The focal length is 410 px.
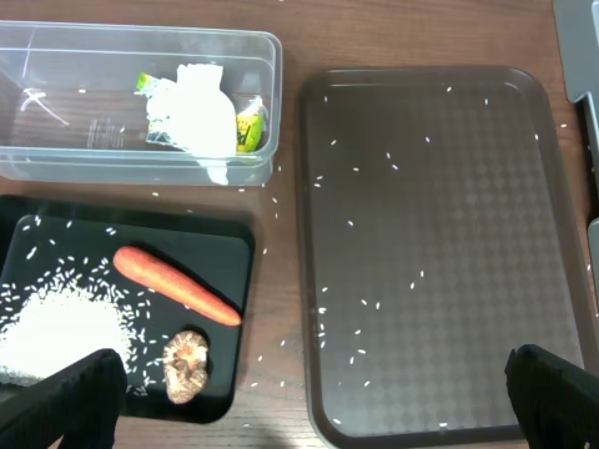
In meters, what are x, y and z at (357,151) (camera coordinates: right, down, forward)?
(0.066, -0.083, 0.458)

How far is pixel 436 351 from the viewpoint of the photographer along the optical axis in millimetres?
402

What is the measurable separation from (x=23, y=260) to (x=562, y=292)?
56.7 centimetres

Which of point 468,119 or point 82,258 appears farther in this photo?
point 468,119

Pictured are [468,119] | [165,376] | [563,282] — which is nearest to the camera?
[165,376]

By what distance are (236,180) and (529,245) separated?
326 millimetres

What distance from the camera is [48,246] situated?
434 mm

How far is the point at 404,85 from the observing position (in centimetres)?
48.0

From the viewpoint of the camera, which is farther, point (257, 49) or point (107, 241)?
point (107, 241)

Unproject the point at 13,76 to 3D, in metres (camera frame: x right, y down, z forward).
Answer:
(-0.314, -0.163, 0.456)

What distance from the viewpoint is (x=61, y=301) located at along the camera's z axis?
16.47 inches

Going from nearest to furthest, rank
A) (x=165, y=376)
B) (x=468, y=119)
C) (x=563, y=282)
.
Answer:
1. (x=165, y=376)
2. (x=563, y=282)
3. (x=468, y=119)

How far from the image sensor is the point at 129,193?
0.450m

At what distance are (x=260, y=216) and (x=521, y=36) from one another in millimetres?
402

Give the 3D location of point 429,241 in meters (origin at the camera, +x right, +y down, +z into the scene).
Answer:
(0.141, 0.018, 0.431)

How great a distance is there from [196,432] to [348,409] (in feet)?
0.480

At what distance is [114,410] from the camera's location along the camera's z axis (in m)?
0.093

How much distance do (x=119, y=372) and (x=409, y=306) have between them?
356 mm

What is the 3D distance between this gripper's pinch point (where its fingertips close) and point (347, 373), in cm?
32.6

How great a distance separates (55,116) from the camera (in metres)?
0.472

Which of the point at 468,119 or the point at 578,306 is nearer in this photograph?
the point at 578,306

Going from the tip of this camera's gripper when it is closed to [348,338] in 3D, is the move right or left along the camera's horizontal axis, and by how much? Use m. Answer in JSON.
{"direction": "right", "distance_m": 0.047}

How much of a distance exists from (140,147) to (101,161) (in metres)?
0.086

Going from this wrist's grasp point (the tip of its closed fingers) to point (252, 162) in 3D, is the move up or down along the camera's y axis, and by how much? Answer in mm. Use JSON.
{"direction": "up", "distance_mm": 91}

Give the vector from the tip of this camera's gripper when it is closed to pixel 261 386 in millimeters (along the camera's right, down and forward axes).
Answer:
(-40, 124, 301)

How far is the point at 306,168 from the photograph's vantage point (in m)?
0.452

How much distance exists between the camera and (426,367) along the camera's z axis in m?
0.398
